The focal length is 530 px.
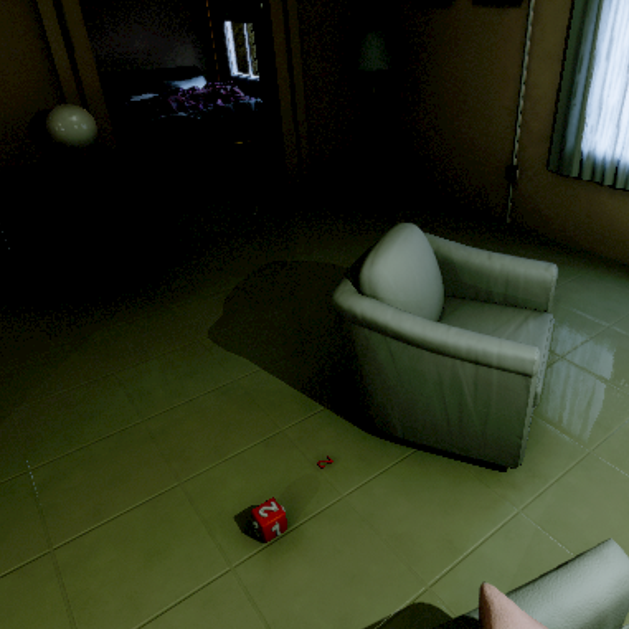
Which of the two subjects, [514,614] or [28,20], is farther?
[28,20]

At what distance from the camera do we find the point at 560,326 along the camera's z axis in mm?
3110

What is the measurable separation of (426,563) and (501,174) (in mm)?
3539

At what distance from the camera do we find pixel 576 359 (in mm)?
2823

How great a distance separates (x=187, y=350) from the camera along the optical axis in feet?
10.6

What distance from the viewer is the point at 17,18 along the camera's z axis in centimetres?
377

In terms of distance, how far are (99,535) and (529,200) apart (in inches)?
152

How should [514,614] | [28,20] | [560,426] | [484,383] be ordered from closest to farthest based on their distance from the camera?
[514,614]
[484,383]
[560,426]
[28,20]

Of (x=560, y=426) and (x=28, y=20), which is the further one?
(x=28, y=20)

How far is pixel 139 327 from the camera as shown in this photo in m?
3.50

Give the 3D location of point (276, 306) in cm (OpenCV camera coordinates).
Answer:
(-24, -6, 360)

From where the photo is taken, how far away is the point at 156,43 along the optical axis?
25.9 feet

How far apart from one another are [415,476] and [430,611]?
1.89 ft

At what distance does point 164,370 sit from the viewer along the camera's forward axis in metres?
3.08

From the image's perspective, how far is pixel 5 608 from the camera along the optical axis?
1967 mm

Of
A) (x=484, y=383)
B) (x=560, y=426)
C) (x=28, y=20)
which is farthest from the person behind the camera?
(x=28, y=20)

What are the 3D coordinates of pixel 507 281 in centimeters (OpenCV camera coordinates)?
(93, -16, 244)

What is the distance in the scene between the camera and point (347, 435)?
250 cm

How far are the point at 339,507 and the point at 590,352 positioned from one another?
172cm

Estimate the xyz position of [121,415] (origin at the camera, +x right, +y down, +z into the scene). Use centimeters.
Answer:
(-95, 50, 278)

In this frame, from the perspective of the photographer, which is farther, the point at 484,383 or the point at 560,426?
the point at 560,426

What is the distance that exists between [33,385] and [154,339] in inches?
26.1

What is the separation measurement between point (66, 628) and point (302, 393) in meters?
1.34
